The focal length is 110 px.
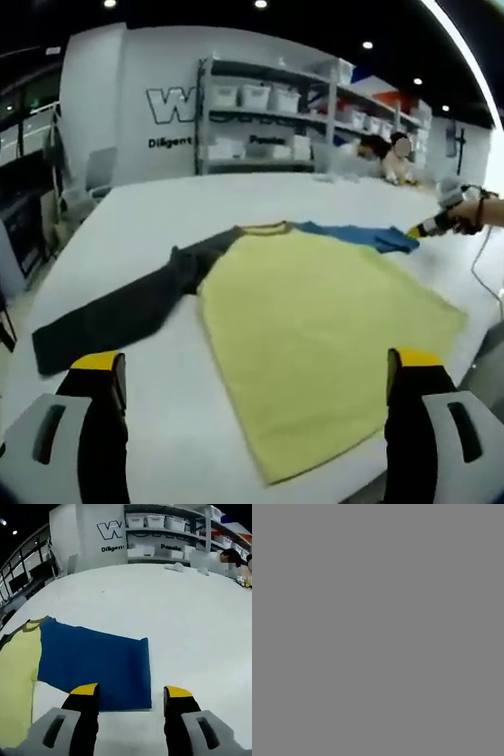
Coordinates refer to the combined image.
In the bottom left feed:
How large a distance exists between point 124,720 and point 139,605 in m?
0.248

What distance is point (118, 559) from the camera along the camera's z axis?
208.1cm

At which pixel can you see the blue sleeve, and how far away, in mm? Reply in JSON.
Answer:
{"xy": [96, 661], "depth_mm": 162}

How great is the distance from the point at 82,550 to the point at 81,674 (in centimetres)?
260.7

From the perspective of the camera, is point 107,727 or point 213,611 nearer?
point 107,727

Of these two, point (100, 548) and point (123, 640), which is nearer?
point (123, 640)

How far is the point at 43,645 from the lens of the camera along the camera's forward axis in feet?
0.655

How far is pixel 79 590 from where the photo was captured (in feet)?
1.417

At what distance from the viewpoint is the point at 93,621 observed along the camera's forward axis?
247 millimetres

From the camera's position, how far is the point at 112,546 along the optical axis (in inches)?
74.37

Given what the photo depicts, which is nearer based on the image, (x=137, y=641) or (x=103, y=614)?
(x=137, y=641)

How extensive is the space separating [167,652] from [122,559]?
248.9 centimetres

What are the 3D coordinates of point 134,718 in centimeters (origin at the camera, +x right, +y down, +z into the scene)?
(0.9, 10.5, 10.0)

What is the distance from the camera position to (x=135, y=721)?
0.318ft

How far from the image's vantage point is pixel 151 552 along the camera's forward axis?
5.391 feet

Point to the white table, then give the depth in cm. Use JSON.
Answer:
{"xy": [207, 624], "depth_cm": 20.2}

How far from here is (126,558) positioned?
2.062m

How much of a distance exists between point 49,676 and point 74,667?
0.172 ft

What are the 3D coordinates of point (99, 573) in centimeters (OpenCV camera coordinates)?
(-16.9, -36.0, 62.7)
